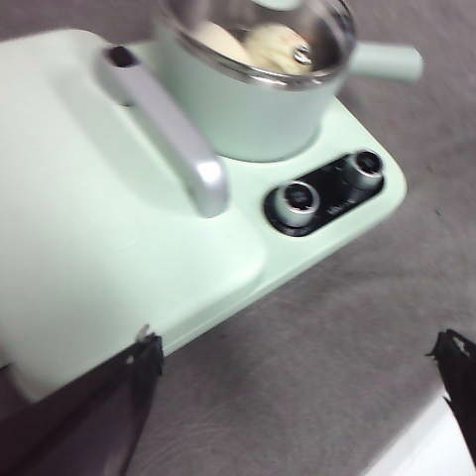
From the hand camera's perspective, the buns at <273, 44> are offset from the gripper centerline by 9 cm up.
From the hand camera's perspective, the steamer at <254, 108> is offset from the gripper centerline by 4 cm up.
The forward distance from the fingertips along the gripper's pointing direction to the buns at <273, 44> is 26 cm.
